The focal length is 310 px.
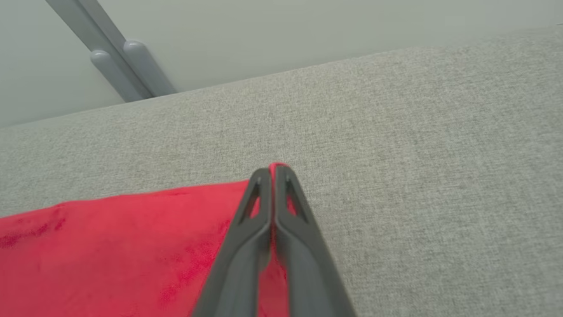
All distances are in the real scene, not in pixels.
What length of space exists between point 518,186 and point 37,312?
268 millimetres

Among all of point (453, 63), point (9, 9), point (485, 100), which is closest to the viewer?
point (485, 100)

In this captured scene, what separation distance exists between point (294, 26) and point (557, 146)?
0.44m

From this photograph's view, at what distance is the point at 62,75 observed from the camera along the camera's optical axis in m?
0.58

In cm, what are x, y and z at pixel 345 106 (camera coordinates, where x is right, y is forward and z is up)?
(4.6, 22.5, 3.7)

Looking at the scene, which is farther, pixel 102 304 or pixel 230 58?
pixel 230 58

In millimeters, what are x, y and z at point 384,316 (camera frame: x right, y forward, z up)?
(48, 150, -74)

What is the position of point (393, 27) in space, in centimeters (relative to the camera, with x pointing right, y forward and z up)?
(19.8, 56.1, 23.2)

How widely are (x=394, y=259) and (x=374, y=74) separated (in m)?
0.14

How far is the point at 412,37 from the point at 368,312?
21.95 inches

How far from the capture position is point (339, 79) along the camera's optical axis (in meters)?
0.25

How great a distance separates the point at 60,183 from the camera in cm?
22.4

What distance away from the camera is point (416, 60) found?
0.25m

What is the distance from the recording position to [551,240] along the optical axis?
0.520 feet

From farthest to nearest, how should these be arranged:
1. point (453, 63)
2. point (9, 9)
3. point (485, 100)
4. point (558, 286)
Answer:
point (9, 9) → point (453, 63) → point (485, 100) → point (558, 286)

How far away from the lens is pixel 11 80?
1.901 ft

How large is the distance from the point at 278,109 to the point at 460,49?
14.8 cm

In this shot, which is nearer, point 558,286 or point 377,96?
point 558,286

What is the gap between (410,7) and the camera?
531 mm

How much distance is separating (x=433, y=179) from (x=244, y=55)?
0.48 m

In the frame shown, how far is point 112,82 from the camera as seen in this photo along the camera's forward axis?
1.961 feet

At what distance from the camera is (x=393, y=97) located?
224mm
